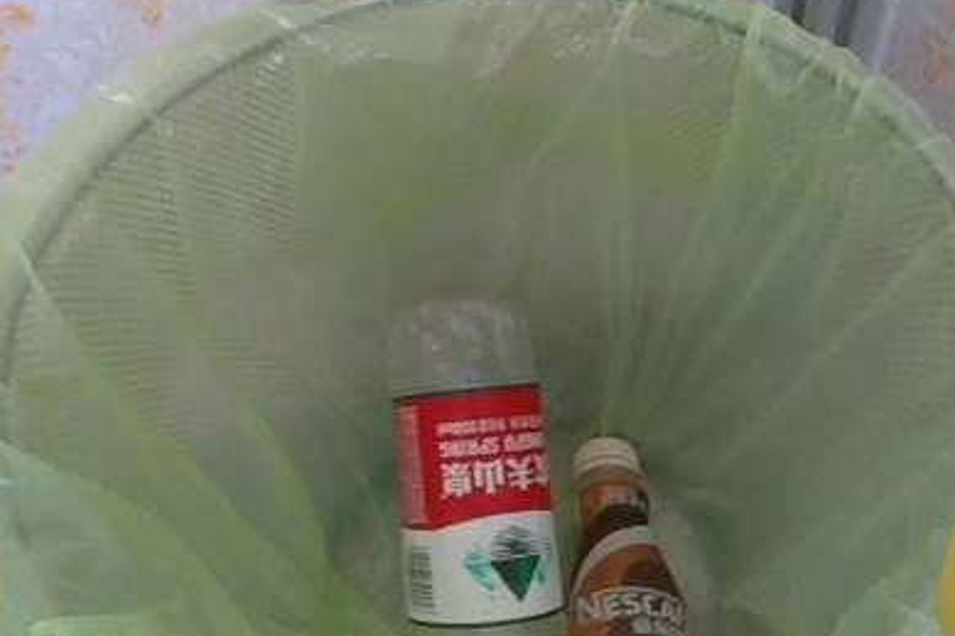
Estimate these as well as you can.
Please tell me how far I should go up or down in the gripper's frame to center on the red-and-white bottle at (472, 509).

Down by 20.3 centimeters.

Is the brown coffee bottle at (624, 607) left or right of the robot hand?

Right.

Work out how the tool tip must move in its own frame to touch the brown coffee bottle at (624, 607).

Right by 6.6 centimeters, down by 25.1 centimeters, forward by 20.9 centimeters.

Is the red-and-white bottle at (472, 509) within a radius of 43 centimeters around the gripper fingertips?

Yes.

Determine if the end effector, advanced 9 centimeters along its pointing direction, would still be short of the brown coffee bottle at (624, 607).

Yes.

